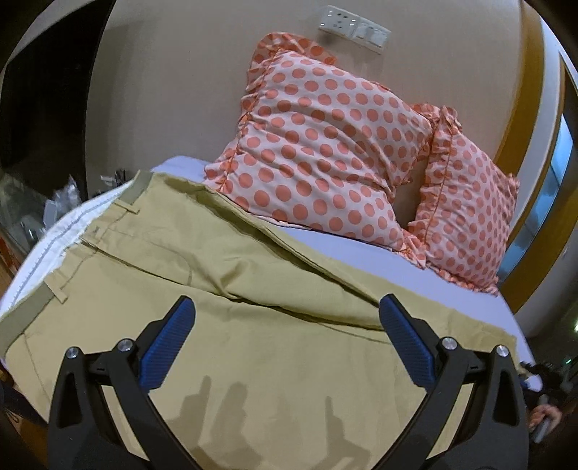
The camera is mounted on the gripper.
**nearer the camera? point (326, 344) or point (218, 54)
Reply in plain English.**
Looking at point (326, 344) and point (218, 54), what sits nearer the lens is point (326, 344).

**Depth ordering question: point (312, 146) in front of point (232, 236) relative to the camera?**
No

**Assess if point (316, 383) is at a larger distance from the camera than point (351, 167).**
No

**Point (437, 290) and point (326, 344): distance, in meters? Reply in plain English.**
Taking depth into account, point (437, 290) and point (326, 344) are 0.333 m apart.

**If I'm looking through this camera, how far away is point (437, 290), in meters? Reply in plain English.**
Point (437, 290) sits 0.393 m from the camera.

